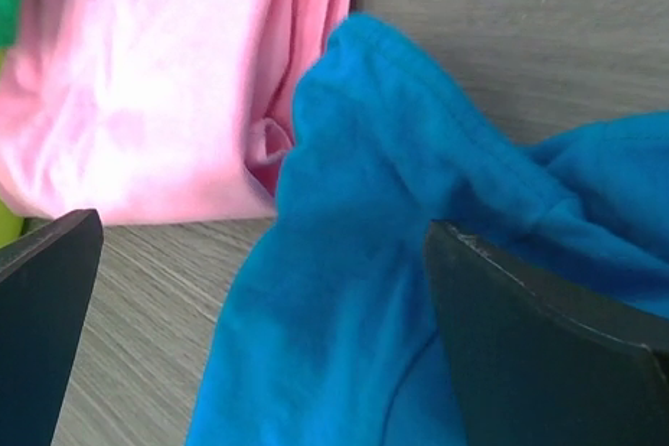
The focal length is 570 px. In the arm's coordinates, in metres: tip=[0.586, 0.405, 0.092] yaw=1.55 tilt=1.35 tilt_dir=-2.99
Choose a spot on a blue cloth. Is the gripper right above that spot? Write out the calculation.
Blue cloth: at (326, 406)
Going straight down, the gripper lands at: (303, 248)
Error right in the picture: about -0.003 m
Error up in the picture: about -0.042 m
Picture right, in the arm's axes = (cos(yaw), sin(yaw)) = (cos(1.55), sin(1.55)) = (0.021, 1.000)
Picture up, in the arm's axes = (-sin(yaw), cos(yaw)) = (-1.000, 0.021)
Move = error right * picture right + error up * picture up = -0.003 * (0.021, 1.000) + (-0.042) * (-1.000, 0.021) = (0.042, -0.004) m
Target = tip + move = (0.586, 0.405) + (0.042, -0.004) = (0.628, 0.401) m
Distance to move = sqrt(0.042^2 + (-0.004)^2) = 0.042 m
Lined up (within 0.02 m)? 0.042 >= 0.02, so no
